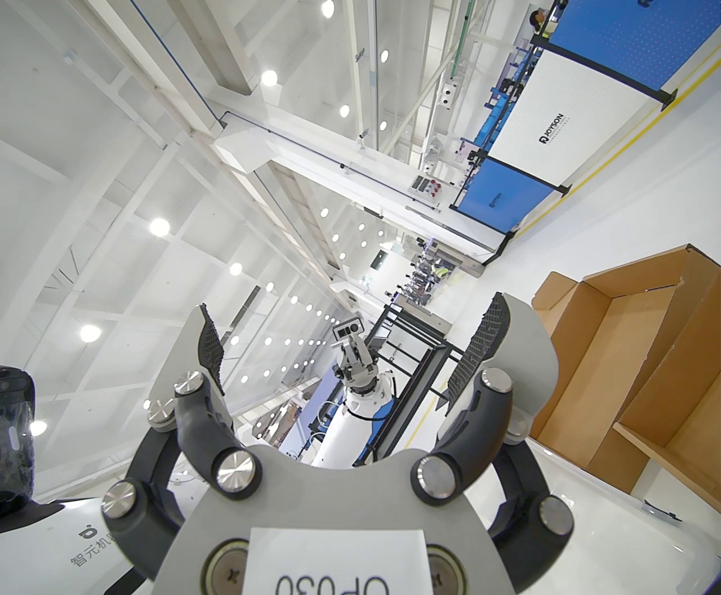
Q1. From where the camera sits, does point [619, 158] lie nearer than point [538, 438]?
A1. no

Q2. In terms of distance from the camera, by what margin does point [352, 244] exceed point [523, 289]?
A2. 11.2 feet behind.

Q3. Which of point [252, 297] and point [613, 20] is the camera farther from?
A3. Point [252, 297], I'd say.

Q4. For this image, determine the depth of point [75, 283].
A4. The depth is 9.9 feet.

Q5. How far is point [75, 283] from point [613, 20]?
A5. Just about 18.5 feet.

